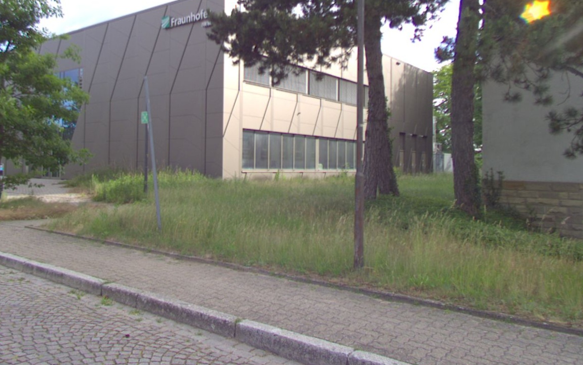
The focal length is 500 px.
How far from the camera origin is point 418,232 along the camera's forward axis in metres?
9.14

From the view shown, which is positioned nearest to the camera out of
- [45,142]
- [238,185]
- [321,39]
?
[321,39]

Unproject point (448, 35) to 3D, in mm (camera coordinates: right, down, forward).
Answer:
(2559, -2373, 8569)

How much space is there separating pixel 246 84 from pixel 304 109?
5.76 metres

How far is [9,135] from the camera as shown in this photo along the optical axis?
1343 cm

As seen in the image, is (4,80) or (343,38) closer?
(343,38)

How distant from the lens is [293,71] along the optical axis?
11827mm

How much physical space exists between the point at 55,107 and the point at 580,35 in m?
11.7

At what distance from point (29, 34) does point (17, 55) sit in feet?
3.91

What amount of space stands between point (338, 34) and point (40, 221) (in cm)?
821

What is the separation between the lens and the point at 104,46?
1183 inches

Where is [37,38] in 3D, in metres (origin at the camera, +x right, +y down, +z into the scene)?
(-7.41, -4.07, 13.62)

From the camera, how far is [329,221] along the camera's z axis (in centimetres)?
1061

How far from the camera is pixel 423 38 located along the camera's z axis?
19644 millimetres

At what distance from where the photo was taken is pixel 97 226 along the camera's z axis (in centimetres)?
938

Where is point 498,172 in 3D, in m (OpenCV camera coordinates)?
(6.77, -0.35, 17.81)

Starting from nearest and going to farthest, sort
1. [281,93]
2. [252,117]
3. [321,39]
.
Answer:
[321,39]
[252,117]
[281,93]

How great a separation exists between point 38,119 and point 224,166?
12.6 metres

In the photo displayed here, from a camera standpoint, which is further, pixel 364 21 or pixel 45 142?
pixel 45 142

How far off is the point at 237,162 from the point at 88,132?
1186 centimetres

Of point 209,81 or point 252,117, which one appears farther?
point 252,117

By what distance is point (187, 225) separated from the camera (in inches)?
331

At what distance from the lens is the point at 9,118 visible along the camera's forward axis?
11.5 m
